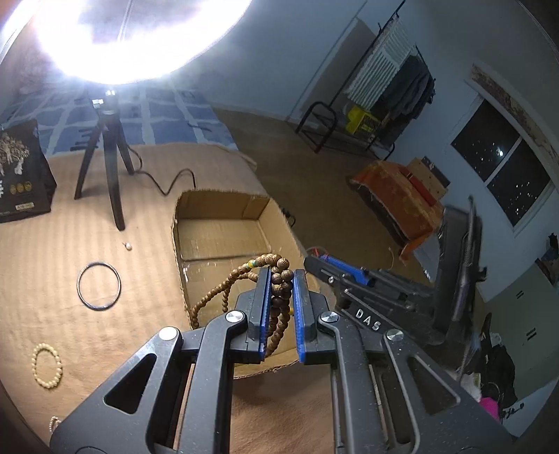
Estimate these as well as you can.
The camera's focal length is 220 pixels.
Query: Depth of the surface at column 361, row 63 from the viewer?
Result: 4.3 ft.
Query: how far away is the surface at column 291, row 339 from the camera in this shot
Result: 0.9 ft.
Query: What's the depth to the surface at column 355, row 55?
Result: 5.3 ft.
